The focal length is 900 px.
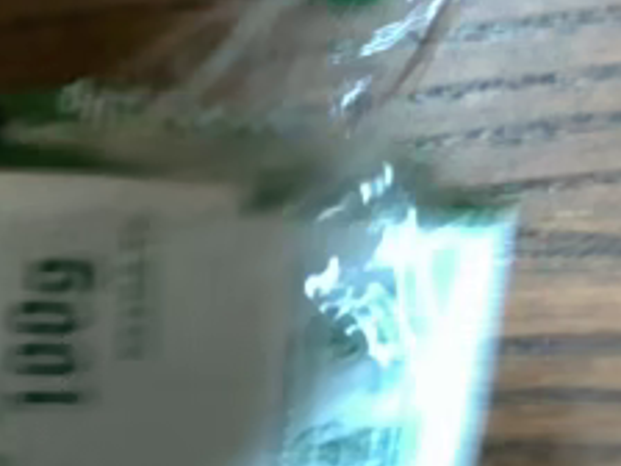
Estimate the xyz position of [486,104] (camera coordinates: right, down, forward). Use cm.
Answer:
(1.6, -1.2, 8.8)

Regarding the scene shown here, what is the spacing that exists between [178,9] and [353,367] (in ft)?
0.13

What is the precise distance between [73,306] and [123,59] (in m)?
0.03

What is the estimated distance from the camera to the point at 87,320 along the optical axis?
0.195 feet

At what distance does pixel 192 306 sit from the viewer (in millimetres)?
60

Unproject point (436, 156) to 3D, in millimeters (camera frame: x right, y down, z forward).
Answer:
(12, -7, 89)

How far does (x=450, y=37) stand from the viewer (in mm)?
86

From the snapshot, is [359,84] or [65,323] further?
[359,84]

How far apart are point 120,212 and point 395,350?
21 millimetres

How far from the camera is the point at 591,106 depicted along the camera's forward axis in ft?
0.29

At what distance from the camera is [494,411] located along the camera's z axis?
0.315 ft

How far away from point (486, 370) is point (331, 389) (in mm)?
36

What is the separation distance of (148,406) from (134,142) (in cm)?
1.9

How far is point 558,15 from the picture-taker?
0.286 feet

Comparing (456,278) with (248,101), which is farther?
(248,101)

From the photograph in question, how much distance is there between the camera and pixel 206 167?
6.3 centimetres

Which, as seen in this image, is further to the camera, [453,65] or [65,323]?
[453,65]

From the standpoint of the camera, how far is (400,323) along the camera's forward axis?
0.06m

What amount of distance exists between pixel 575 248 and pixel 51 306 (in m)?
0.06

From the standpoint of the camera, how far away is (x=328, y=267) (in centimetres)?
6.1

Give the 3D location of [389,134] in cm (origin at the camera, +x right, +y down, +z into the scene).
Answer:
(0.7, -0.9, 8.8)
